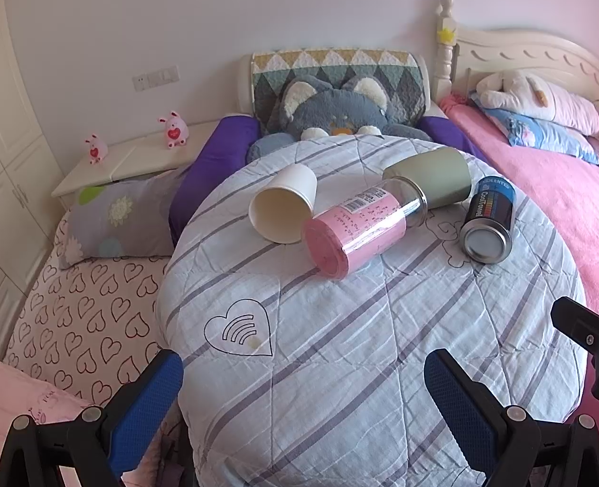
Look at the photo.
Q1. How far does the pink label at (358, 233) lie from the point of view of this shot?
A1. About 26.4 cm.

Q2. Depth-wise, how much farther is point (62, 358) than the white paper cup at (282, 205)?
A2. About 35.9 cm.

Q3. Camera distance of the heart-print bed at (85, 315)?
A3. About 79.3 cm.

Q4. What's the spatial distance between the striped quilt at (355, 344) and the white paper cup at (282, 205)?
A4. About 16.4 cm.

